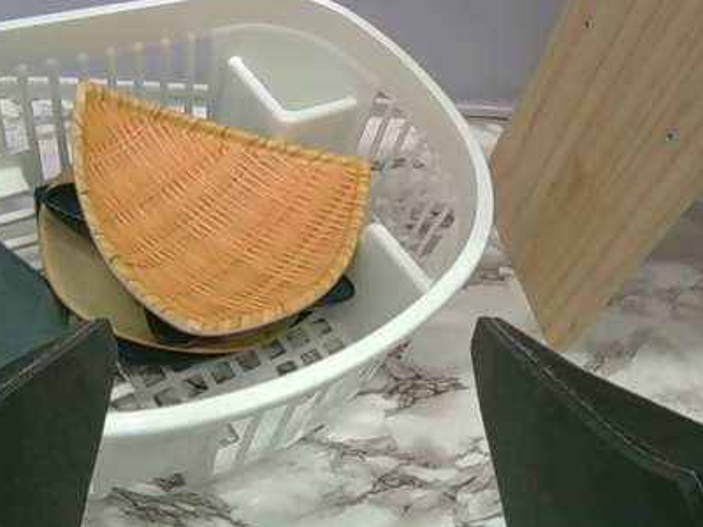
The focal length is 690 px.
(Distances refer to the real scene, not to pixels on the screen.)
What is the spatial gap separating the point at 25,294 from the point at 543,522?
36.9 centimetres

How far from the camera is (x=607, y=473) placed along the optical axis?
8.4 cm

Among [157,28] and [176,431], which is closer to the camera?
[176,431]

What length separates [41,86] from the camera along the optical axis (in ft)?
1.588

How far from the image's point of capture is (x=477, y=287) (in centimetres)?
61.6

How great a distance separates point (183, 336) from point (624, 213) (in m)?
0.320

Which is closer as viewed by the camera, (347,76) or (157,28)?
(157,28)

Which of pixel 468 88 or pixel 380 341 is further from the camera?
pixel 468 88

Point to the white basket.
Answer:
(420, 116)

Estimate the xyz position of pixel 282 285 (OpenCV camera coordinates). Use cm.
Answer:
(-4.7, 1.4, 46.0)

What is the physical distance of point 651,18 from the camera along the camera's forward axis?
18.26 inches

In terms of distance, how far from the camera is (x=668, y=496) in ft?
0.228

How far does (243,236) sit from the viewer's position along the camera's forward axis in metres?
0.500

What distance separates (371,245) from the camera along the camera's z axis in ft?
1.601

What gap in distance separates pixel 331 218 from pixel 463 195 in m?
0.102

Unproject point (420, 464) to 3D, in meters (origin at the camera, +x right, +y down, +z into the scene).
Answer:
(0.049, 0.143, 0.495)

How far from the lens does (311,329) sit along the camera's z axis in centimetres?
54.1

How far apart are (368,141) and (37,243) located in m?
0.356
